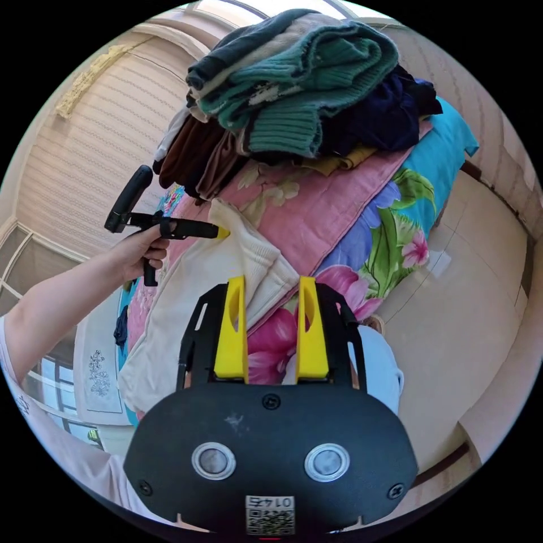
Q: Check if the point at 344,188 is closer to camera than the point at 222,160.
A: Yep
Q: Tell me how far into the scene the point at 309,365 sits, measured from the camera. (in centimetres) No need to be exact. Just the number.
A: 6
Q: How much more depth does the point at 190,215 have than the point at 317,180? (in centimetres) No need to be exact. Just the number.
A: 26
